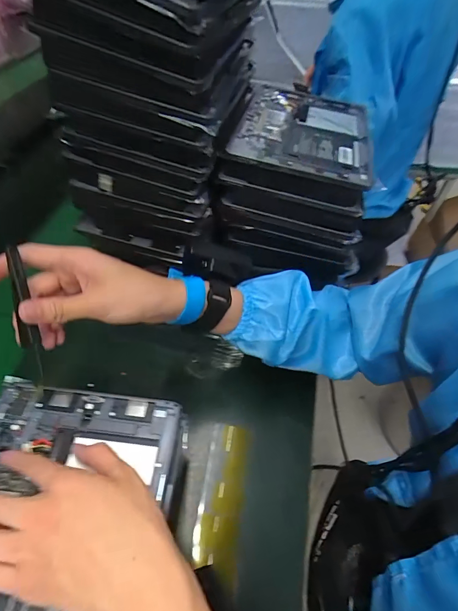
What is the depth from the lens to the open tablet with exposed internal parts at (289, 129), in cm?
46.1
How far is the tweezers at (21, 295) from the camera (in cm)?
26.6
